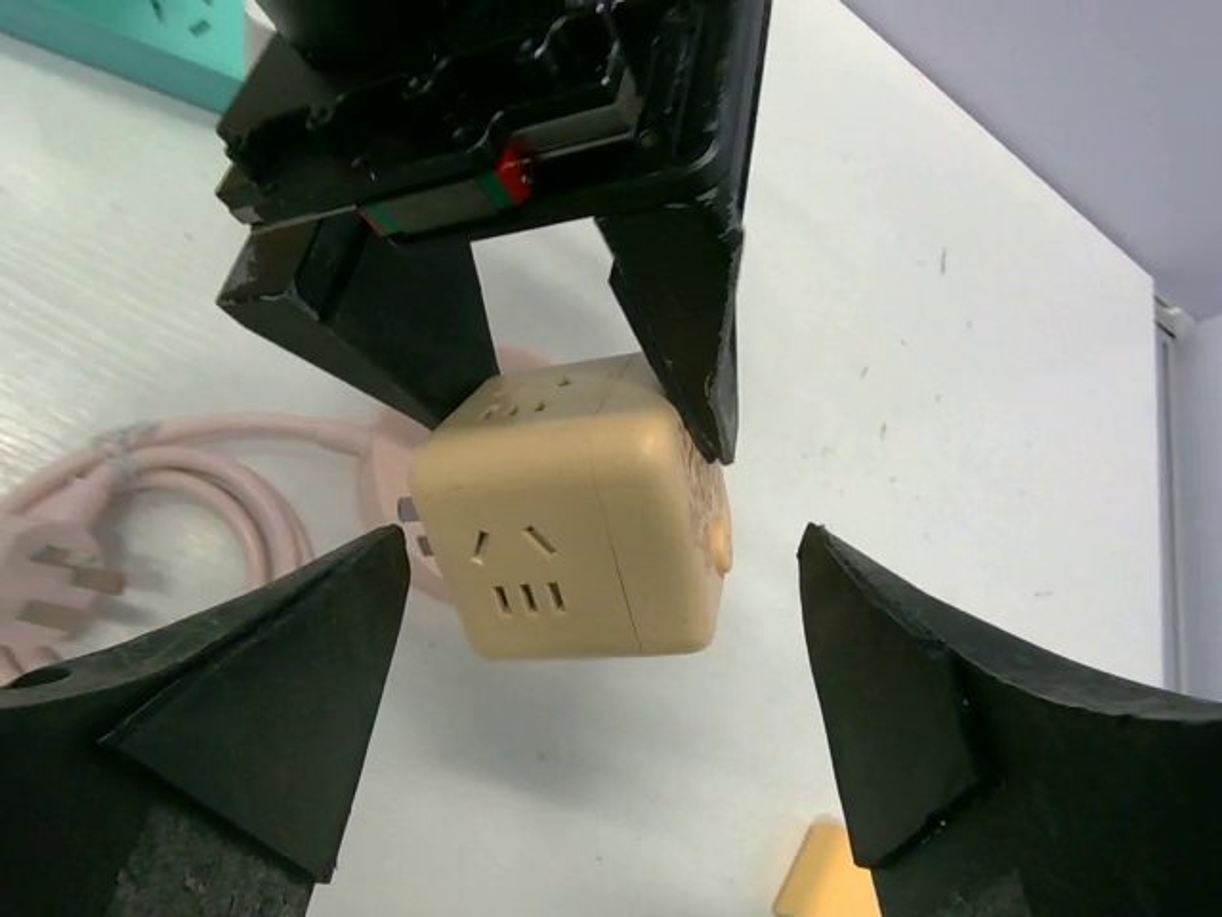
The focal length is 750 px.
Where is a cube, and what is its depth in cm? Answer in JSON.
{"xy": [575, 512], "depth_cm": 15.0}
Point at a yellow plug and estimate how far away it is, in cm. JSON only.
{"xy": [825, 883], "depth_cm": 30.4}
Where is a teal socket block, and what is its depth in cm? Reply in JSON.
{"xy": [134, 35], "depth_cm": 26.8}
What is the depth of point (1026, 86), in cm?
56.6
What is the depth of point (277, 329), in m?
0.157
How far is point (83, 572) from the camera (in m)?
0.229
